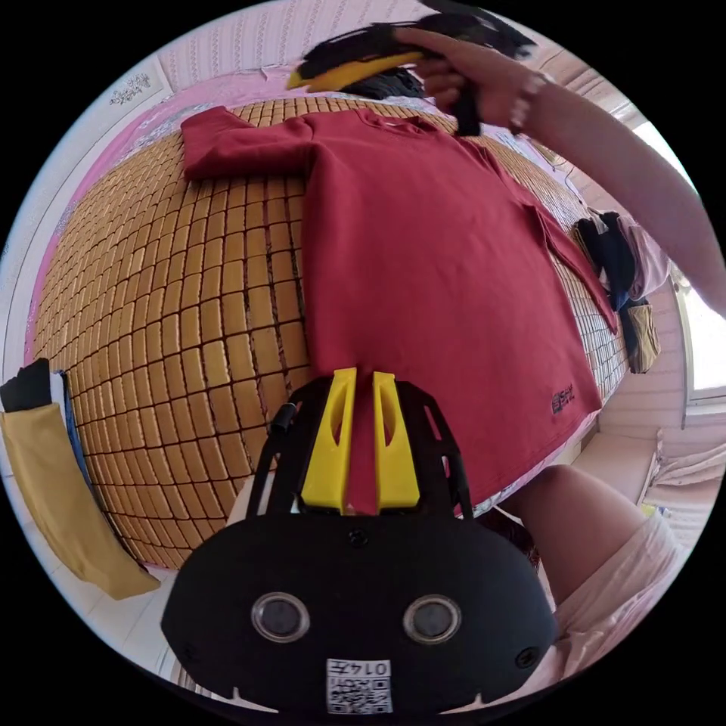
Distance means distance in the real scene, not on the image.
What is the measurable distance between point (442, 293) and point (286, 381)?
0.167 meters

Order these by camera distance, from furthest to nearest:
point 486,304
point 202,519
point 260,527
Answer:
point 486,304 → point 202,519 → point 260,527

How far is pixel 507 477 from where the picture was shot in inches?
7.60

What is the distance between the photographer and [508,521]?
33.1 centimetres

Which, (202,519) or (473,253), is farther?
(473,253)

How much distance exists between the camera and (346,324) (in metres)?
0.174

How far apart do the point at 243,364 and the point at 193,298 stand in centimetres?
8.6

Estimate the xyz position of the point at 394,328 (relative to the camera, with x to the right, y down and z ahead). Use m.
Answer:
(0.024, -0.036, 0.179)

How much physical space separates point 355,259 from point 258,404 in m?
0.151

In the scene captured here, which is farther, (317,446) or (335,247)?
(335,247)

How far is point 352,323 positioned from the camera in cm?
17.5

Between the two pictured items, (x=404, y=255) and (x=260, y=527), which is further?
(x=404, y=255)

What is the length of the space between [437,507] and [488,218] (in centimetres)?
35.4

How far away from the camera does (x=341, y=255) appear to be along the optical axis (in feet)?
0.572

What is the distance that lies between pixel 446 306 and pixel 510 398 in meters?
0.125

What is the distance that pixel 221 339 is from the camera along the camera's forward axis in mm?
154

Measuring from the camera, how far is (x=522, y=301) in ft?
0.738

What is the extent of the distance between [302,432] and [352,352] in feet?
0.334

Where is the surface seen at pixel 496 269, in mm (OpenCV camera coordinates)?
(163, -126, 219)

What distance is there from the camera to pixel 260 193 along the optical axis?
174 mm

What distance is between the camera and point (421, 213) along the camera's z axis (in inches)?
7.94

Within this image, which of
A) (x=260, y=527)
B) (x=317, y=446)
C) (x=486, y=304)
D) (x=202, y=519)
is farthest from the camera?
(x=486, y=304)

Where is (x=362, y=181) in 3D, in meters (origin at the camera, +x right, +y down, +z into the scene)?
(-0.004, -0.215, 0.186)
